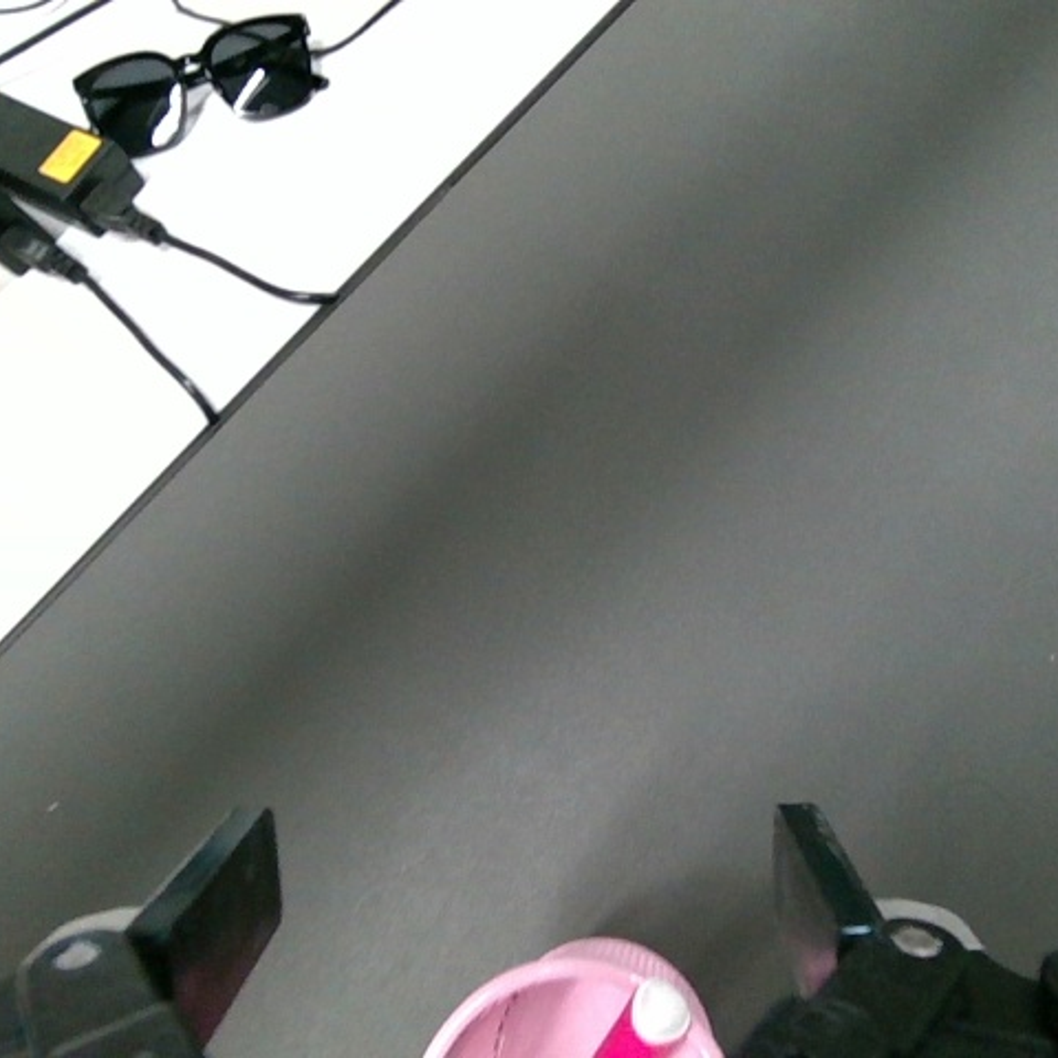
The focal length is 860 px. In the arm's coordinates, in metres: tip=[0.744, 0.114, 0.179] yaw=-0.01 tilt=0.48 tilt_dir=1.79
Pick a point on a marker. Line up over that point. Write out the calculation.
Marker: pixel (655, 1021)
Going straight down, the gripper lands at: (614, 869)
Error right in the picture ≈ 0.019 m
Error up in the picture ≈ -0.037 m
Picture right, in the arm's axes = (cos(yaw), sin(yaw)) = (cos(-0.01), sin(-0.01)) = (1.000, -0.010)
Picture up, in the arm's axes = (-sin(yaw), cos(yaw)) = (0.010, 1.000)
Move = error right * picture right + error up * picture up = 0.019 * (1.000, -0.010) + (-0.037) * (0.010, 1.000) = (0.019, -0.037) m
Goal = tip + move = (0.744, 0.114) + (0.019, -0.037) = (0.763, 0.077) m
Distance to move = sqrt(0.019^2 + (-0.037)^2) = 0.042 m
Lined up to begin with (within 0.02 m)? 0.042 >= 0.02, so no
